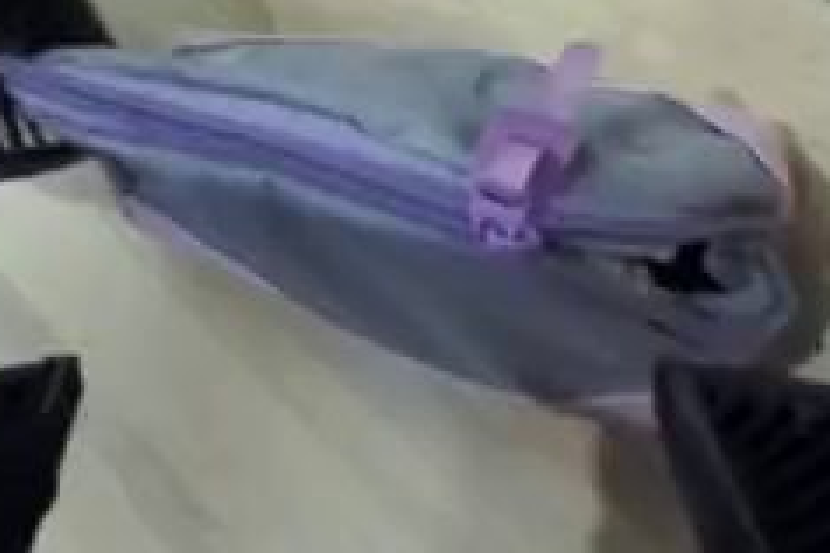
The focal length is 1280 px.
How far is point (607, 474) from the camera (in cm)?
33.6
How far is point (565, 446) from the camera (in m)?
0.344
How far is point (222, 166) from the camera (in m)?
0.287
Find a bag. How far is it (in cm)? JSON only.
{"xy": [516, 218], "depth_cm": 23.8}
